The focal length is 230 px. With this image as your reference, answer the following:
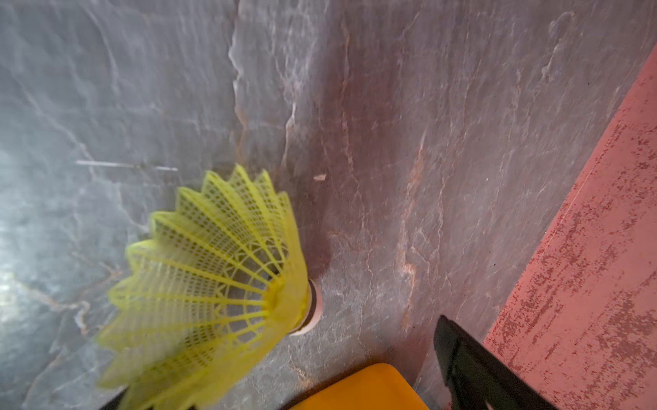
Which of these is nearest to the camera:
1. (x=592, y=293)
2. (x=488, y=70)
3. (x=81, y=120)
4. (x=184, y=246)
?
(x=81, y=120)

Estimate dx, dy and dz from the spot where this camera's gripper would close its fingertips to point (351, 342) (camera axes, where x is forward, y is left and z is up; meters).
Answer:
(0.087, -0.020, -0.052)

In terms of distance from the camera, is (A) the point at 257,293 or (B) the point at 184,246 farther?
(A) the point at 257,293

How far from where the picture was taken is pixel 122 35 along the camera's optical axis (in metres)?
0.061

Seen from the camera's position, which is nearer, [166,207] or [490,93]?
[166,207]

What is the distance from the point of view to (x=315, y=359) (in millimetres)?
168

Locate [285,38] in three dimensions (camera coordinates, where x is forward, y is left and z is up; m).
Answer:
(0.080, 0.014, 0.054)

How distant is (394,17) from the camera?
3.75 inches

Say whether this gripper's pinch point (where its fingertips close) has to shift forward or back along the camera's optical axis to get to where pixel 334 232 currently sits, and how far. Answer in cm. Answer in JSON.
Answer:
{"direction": "forward", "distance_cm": 3.2}

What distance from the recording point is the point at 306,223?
0.115m

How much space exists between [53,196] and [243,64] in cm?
6.8

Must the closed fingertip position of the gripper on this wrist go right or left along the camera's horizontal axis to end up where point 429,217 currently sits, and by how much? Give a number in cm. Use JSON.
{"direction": "right", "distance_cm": 7.5}

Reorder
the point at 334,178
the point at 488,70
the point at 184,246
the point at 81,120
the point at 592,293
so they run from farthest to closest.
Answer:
the point at 592,293 > the point at 488,70 > the point at 334,178 > the point at 184,246 > the point at 81,120

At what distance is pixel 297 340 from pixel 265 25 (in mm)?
156

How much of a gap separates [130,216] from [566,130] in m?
0.337

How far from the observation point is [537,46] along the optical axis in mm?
148

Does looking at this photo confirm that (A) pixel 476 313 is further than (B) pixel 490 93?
Yes

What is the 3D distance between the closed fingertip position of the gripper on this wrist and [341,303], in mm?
63

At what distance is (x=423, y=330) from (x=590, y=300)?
0.262 m

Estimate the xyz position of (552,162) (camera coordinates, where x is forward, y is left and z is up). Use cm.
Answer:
(23.3, -22.9, 3.9)

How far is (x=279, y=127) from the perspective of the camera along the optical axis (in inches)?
3.56

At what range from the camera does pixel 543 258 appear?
0.351 metres

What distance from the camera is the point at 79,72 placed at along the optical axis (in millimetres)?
60

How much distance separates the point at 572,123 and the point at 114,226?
0.346 metres

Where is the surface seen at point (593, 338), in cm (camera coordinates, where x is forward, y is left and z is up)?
(30.9, -36.1, -17.0)

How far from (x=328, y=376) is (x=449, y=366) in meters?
0.132

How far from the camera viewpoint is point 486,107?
0.483 feet
